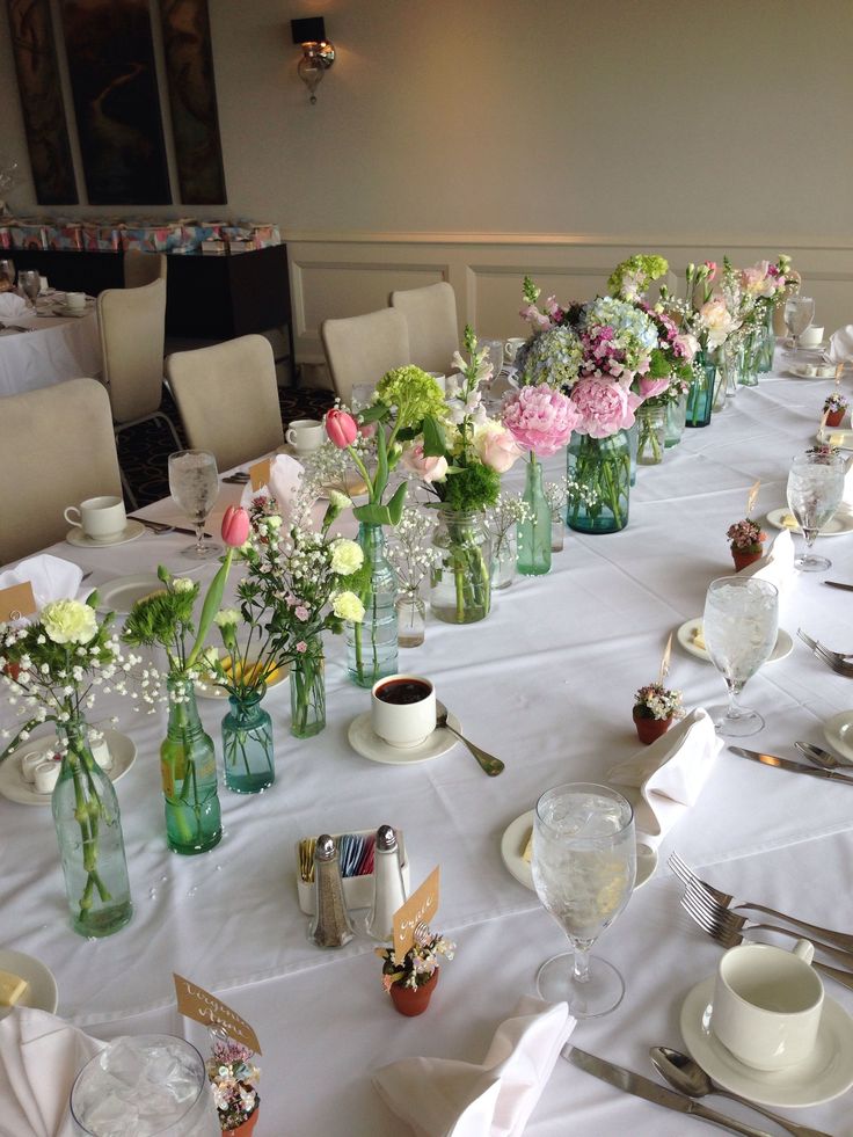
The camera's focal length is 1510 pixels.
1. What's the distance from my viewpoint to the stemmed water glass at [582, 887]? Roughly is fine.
1.1 m or so.
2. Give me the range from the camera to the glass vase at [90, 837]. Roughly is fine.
1.2 m.
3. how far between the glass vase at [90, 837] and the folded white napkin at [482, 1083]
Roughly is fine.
Around 0.4 m, point to point.
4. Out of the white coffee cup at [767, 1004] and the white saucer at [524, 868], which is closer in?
The white coffee cup, by the look of it.
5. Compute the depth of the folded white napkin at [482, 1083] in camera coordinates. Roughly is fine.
1.0 m, roughly.
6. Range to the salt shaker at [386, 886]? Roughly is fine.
It's 1.2 m away.
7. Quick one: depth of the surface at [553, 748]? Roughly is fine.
I'd estimate 1.5 m.
